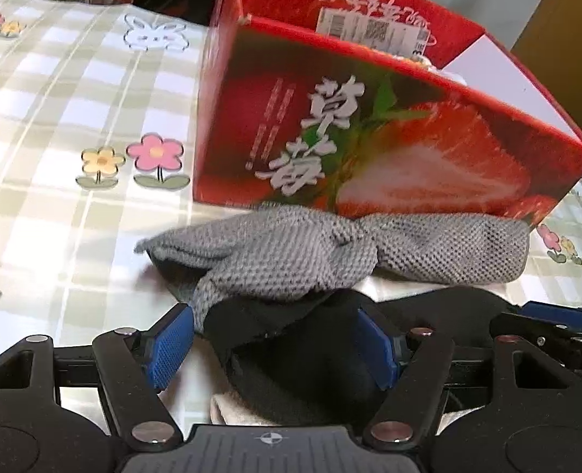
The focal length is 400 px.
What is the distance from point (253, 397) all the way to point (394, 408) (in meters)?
0.120

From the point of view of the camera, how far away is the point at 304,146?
0.754 ft

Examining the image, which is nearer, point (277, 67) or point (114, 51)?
point (277, 67)

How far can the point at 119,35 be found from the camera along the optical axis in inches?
14.08

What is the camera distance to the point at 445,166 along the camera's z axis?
0.253m

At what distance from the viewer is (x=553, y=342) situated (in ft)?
0.612

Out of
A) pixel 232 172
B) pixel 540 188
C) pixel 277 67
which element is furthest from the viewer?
pixel 540 188

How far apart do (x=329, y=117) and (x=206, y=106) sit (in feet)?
0.282

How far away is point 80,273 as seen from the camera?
0.664 ft

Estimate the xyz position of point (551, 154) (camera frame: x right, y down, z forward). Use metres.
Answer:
(0.195, -0.059, 0.253)

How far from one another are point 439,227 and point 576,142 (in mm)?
133

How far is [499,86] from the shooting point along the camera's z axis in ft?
1.197

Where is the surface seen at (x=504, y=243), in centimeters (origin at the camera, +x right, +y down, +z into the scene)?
(16.5, 0.7, 28.3)

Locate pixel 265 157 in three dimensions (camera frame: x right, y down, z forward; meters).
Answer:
(-0.015, -0.046, 0.234)

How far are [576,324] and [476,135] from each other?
0.133 meters

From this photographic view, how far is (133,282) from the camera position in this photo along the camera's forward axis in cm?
21.2

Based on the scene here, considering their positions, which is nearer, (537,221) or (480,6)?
(537,221)

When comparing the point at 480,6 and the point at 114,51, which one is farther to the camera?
the point at 480,6

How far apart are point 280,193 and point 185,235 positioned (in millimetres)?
79

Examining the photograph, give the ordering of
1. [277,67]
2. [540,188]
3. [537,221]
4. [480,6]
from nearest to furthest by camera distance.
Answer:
[277,67], [540,188], [537,221], [480,6]

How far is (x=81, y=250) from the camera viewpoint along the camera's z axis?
0.690 ft

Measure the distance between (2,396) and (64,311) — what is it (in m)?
0.141

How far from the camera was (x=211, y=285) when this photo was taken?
19.1 cm
